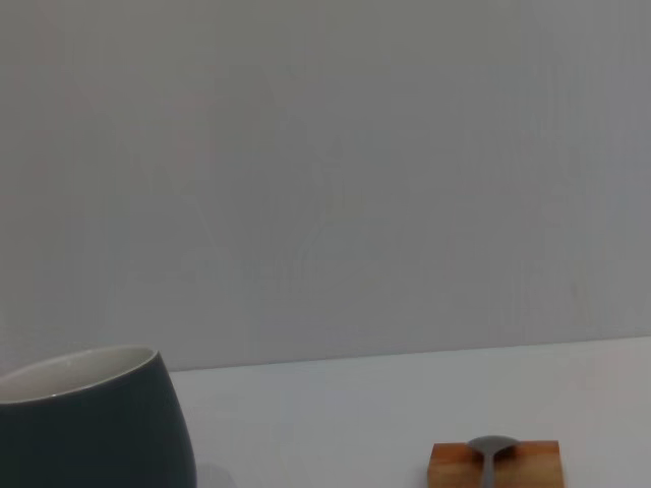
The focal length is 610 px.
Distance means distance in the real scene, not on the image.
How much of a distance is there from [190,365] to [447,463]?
32.6 centimetres

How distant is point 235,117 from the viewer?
512 millimetres

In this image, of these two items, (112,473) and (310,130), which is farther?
(310,130)

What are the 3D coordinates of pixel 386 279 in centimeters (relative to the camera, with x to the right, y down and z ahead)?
(4.6, 2.9, 52.7)

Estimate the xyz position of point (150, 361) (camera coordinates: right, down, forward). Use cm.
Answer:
(-8.8, 5.6, 30.0)

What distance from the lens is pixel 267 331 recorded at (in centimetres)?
55.1

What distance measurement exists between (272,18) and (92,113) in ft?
0.57

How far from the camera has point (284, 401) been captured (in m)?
0.47

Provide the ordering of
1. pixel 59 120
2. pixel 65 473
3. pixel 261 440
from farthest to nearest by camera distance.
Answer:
pixel 59 120, pixel 261 440, pixel 65 473

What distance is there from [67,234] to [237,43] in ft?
0.76

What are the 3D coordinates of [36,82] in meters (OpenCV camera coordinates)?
(-0.251, -0.138, 0.527)

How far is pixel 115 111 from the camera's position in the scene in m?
0.52

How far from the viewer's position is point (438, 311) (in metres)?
0.53

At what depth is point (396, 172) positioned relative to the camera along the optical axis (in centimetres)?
50.6

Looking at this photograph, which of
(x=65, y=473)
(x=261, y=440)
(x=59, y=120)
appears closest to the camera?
(x=65, y=473)

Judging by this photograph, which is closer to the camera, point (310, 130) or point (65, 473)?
point (65, 473)

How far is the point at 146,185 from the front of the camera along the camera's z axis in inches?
21.17

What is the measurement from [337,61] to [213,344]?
272 millimetres

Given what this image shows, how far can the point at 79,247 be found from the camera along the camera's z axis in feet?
1.85

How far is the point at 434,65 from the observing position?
0.48 metres

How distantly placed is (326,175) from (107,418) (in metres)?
0.29

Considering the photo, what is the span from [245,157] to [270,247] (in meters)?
0.08

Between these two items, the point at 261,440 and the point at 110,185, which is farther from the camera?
the point at 110,185
